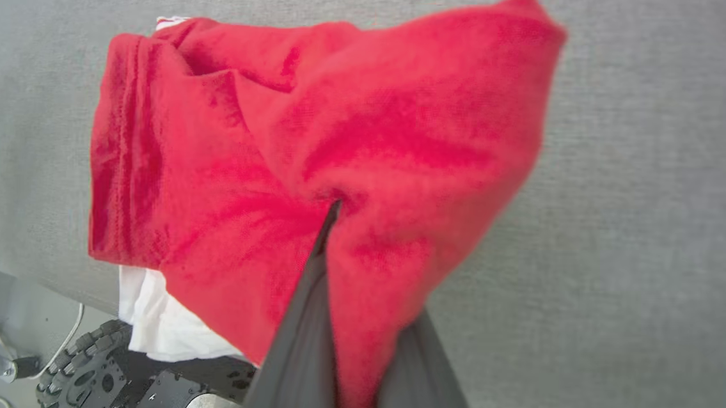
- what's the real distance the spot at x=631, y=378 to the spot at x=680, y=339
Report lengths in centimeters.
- That's roughly 2.5cm.
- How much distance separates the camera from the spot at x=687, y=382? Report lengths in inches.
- The depth is 4.9in.
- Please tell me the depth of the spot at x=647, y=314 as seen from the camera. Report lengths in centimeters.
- Roughly 13.0cm from the viewpoint.
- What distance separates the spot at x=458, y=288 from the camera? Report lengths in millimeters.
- I'd say 151mm.
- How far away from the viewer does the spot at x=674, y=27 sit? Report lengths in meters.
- It's roughly 0.132m from the lens.
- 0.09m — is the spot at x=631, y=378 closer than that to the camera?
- no
